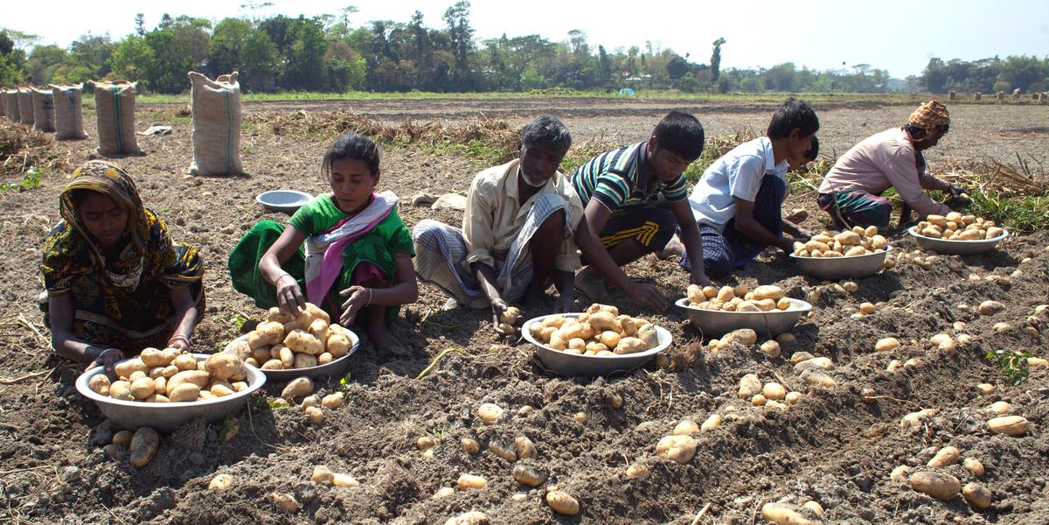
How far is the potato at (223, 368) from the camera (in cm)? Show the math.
Edge pixels: (205, 366), (245, 366)
Real size ≈ 14.1 cm
Apparent size = 245 - 205 = 40 px
Focal length ≈ 770 px
Depth = focal length × real size / apparent size = 770 × 14.1 / 40 = 271.4 cm
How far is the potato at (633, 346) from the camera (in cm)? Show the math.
Edge pixels: (612, 350), (649, 347)
Real size ≈ 14.9 cm
Apparent size = √((649 - 612)² + (350 - 347)²) = 37 px
Depth = focal length × real size / apparent size = 770 × 14.9 / 37 = 310.1 cm
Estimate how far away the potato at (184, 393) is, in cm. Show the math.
Edge pixels: (168, 394), (200, 392)
Real size ≈ 10.4 cm
Apparent size = √((200 - 168)² + (394 - 392)²) = 32 px
Depth = focal length × real size / apparent size = 770 × 10.4 / 32 = 250.2 cm
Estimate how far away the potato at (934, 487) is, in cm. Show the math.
Edge pixels: (908, 478), (960, 491)
Real size ≈ 16.6 cm
Apparent size = √((960 - 908)² + (491 - 478)²) = 54 px
Depth = focal length × real size / apparent size = 770 × 16.6 / 54 = 236.7 cm
